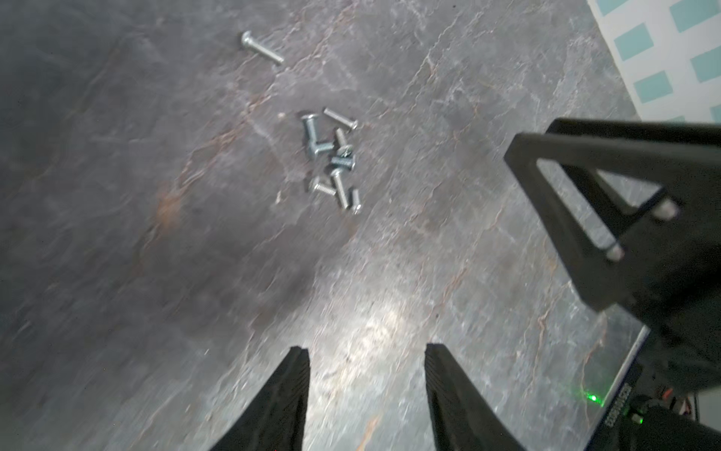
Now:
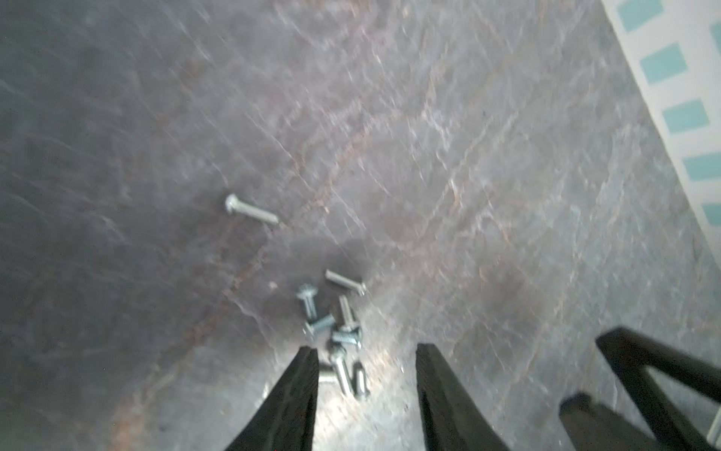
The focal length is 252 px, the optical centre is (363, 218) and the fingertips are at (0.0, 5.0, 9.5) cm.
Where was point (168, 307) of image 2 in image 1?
[197, 117]
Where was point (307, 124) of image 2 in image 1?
out of view
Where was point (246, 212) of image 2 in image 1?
[259, 49]
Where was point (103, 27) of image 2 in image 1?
out of view
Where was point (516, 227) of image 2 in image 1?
[484, 103]
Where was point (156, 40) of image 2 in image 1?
out of view
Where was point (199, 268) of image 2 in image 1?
[222, 91]
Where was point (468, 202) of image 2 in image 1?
[442, 76]
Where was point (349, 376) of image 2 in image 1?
[345, 197]
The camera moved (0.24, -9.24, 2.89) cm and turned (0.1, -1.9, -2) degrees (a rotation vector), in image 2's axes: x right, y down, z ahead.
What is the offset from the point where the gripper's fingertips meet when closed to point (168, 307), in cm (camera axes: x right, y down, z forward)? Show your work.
Match in image 1: (197, 117)
Lens distortion: small
Corrected for the turn = (197, 117) rotated by (-0.1, 1.9, 2) degrees = (212, 114)
Shift in y = 114 − 307 = -193 px
Pixels from centre = 114 − 218 = -104 px
Depth = (focal length × move down − pixels from centre × move ahead) / shift = (252 × (-9.24) − (-104) × 2.89) / (-193) = (-2328.48 − (-300.56)) / (-193) = -2027.92 / (-193) = 10.5 cm
Right of the camera ≈ -8.2 cm
Down from the camera ≈ 3.5 cm
From the fingertips = (right, down, depth) − fingertips = (-8.2, 3.5, 10.5) − (0.0, 5.0, 9.5) = (-8.2, -1.5, 1.0) cm
Is that point where the fingertips would close? no
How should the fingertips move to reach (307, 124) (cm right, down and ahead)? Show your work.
Match in image 1: out of view, so can't triangulate
Depth ≈ 13.8 cm
Right of the camera ≈ -3.1 cm
Down from the camera ≈ -4.8 cm
From the fingertips = (right, down, depth) − fingertips = (-3.1, -4.8, 13.8) − (0.0, 5.0, 9.5) = (-3.1, -9.8, 4.3) cm
Is that point where the fingertips would close? no
